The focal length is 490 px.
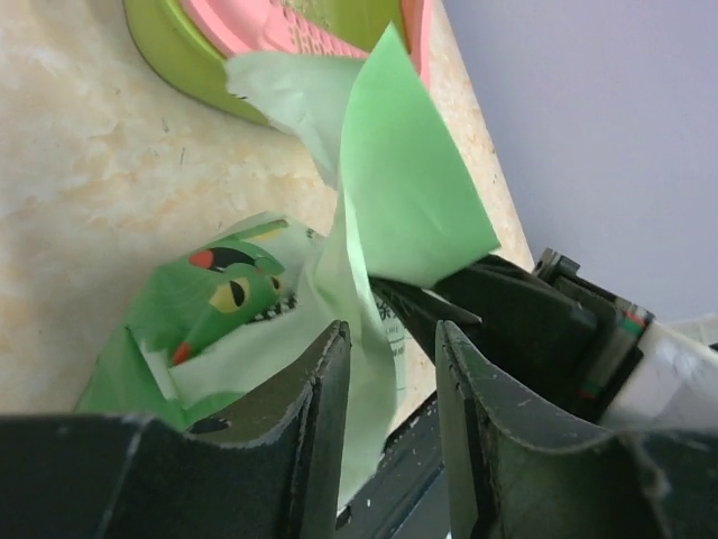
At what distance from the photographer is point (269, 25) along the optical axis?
317 millimetres

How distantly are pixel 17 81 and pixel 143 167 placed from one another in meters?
0.081

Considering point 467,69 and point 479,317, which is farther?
point 467,69

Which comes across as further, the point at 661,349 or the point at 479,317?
the point at 479,317

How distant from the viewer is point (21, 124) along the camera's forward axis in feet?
0.967

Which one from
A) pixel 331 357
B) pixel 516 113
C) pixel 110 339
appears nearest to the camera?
pixel 331 357

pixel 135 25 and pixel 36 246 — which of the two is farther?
pixel 135 25

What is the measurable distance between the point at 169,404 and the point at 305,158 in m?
0.299

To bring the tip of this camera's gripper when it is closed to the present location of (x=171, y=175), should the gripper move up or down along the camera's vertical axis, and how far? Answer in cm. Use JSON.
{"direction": "up", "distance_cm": 8.7}

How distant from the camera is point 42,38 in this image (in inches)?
12.40

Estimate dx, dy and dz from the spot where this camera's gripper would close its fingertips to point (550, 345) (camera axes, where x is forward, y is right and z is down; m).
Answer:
(0.004, 0.052, 0.005)

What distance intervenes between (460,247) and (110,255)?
0.233m

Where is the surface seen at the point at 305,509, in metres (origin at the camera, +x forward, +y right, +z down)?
(0.075, -0.008, 0.037)

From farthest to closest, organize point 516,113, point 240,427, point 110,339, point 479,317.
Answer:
point 516,113, point 110,339, point 479,317, point 240,427

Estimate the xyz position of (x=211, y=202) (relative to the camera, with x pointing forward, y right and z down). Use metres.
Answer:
(0.378, -0.112, -0.051)

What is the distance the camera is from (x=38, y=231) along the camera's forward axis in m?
0.288

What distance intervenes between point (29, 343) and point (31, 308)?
19mm

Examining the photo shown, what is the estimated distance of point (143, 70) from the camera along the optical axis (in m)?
0.362

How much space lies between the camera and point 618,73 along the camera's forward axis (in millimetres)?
742

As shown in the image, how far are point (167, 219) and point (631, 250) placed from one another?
75.5 centimetres

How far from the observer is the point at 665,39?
0.693 m

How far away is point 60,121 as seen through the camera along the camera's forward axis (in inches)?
12.22

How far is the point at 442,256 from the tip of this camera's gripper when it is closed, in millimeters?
50

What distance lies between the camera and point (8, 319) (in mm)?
267

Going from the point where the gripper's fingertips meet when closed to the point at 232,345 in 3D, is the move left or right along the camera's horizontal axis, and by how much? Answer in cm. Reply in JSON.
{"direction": "left", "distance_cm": 6.8}

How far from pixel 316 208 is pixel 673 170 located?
61.1cm

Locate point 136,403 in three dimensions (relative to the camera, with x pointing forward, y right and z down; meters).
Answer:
(0.226, -0.100, 0.061)
